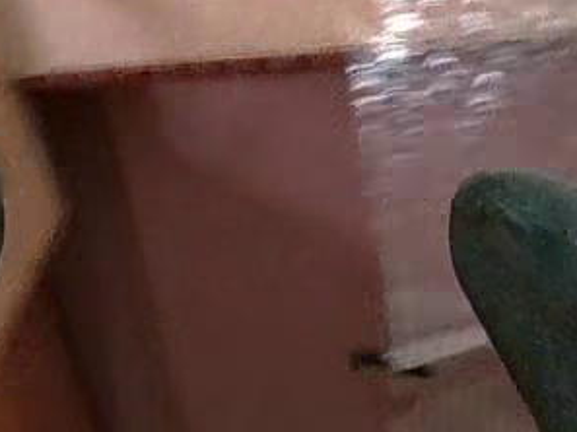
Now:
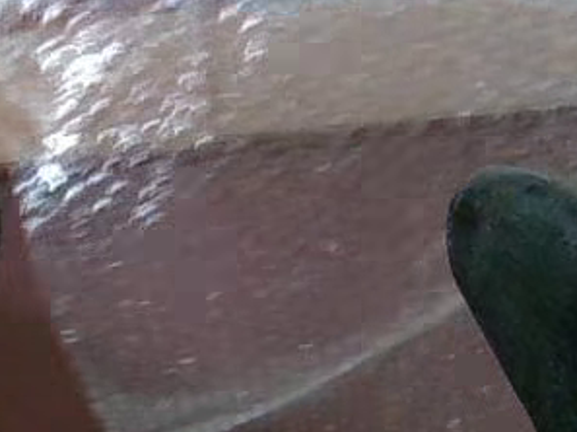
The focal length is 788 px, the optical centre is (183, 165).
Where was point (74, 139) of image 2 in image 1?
[417, 21]
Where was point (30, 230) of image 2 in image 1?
[359, 111]
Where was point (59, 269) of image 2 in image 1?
[381, 152]
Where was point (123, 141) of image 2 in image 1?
[468, 25]
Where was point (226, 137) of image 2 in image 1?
out of view
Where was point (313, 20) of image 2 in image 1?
out of view
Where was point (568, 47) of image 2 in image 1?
out of view
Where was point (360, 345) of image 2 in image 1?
out of view
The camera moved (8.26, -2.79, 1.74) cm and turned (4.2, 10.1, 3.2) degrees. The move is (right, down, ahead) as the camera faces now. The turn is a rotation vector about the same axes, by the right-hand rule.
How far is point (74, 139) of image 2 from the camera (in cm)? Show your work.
Match in image 1: (417, 21)
Lens distortion: small
Without the rotation = (417, 21) rotated by (-4.2, -10.1, -3.2) degrees = (264, 76)
Parallax in x = 264 − 74 = 190 px
Pixels from centre = 264 − 183 = 81 px
Depth = (focal length × move right − pixels from centre × move ahead) / parallax = (788 × 8.26 − 81 × 1.74) / 190 = (6508.88 − 140.94) / 190 = 6367.94 / 190 = 33.5 cm
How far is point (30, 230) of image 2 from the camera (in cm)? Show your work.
Match in image 1: (359, 111)
Lens distortion: small
Without the rotation = (359, 111) rotated by (-4.2, -10.1, -3.2) degrees = (215, 164)
Parallax in x = 215 − 30 = 185 px
Pixels from centre = 215 − 183 = 32 px
Depth = (focal length × move right − pixels from centre × move ahead) / parallax = (788 × 8.26 − 32 × 1.74) / 185 = (6508.88 − 55.68) / 185 = 6453.2 / 185 = 34.9 cm
